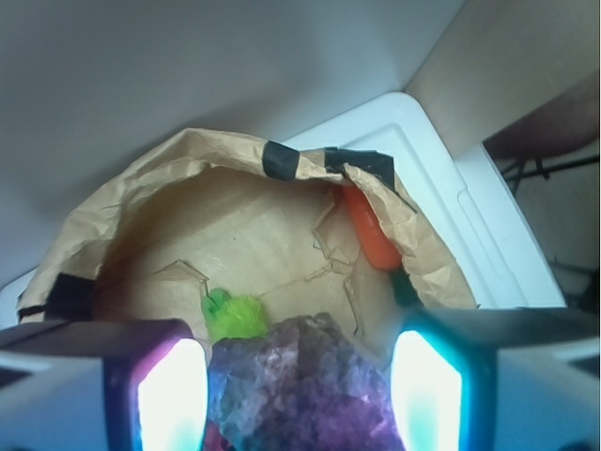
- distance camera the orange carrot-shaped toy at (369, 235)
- The orange carrot-shaped toy at (369, 235) sits about 0.241 m away.
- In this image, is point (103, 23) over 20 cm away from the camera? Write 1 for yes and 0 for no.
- 0
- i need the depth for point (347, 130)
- It's 0.271 m away.
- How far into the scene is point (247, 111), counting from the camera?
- 0.195 m.
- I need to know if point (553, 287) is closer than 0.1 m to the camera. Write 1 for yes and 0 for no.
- 0
